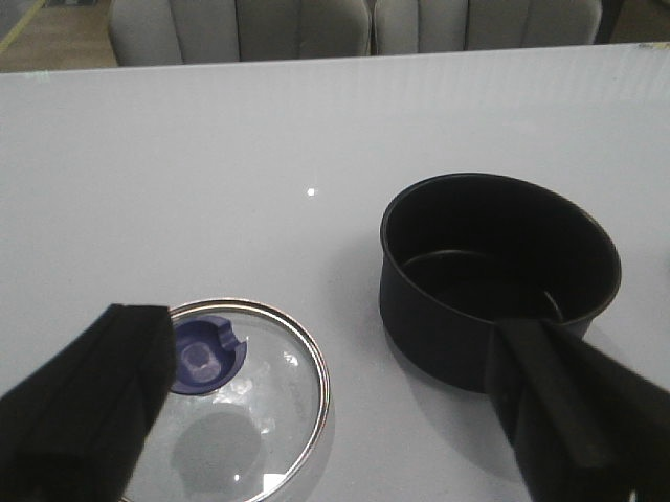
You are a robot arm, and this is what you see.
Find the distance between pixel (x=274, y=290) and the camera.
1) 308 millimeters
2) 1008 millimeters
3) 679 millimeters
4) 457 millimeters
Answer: 4
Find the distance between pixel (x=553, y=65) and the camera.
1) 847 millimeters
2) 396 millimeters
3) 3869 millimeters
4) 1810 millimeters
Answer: 1
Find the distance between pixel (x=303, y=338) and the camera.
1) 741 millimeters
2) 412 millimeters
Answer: 2
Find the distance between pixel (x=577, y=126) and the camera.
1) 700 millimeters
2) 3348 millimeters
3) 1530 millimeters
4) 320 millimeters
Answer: 1
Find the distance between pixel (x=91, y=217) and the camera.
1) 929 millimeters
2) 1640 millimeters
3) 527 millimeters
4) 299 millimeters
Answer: 3
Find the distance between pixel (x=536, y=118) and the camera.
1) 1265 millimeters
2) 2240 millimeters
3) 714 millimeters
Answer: 3
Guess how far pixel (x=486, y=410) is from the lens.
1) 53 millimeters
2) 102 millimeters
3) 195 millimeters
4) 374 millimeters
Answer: 4
